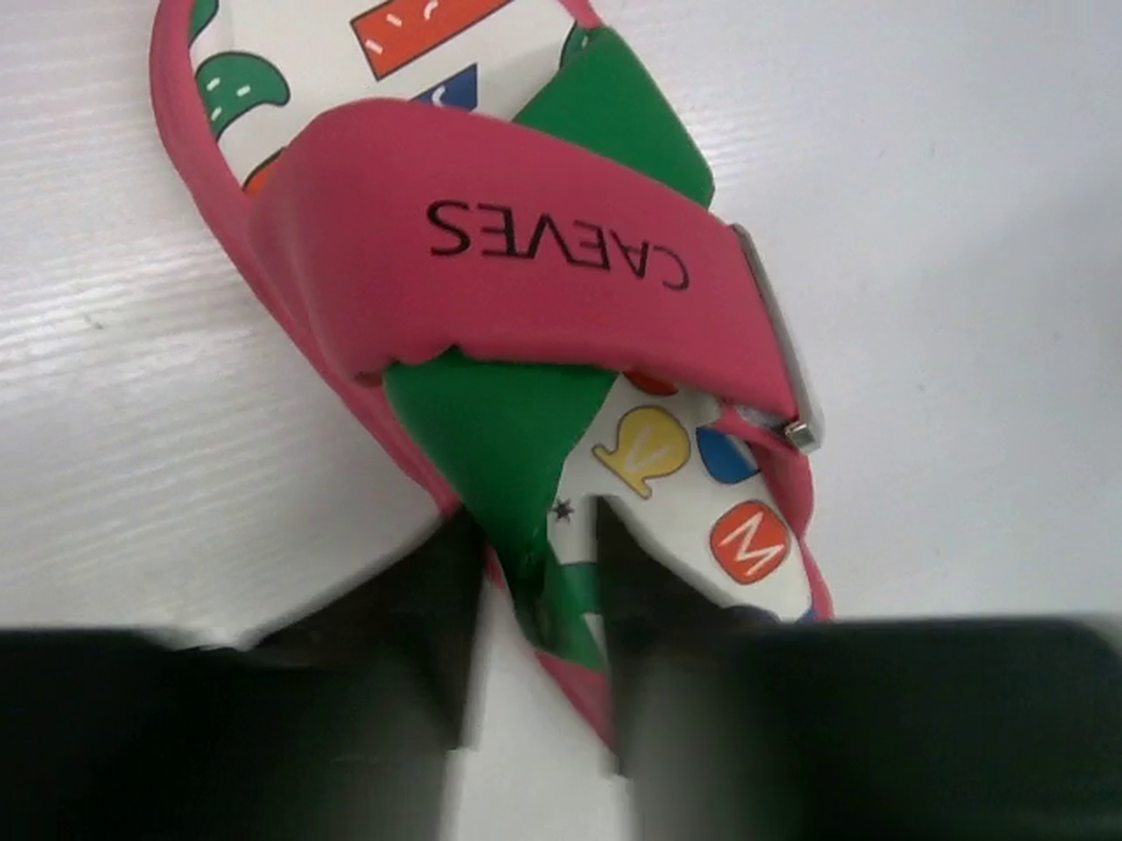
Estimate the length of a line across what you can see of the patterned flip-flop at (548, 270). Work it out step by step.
Physical size ~ 10.4 cm
Edges: (350, 407), (704, 164)
Size in the image = sqrt((704 - 350)**2 + (407 - 164)**2) = 429 px
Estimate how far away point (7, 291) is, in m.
0.156
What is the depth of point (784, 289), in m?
0.221
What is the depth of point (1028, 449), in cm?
26.7
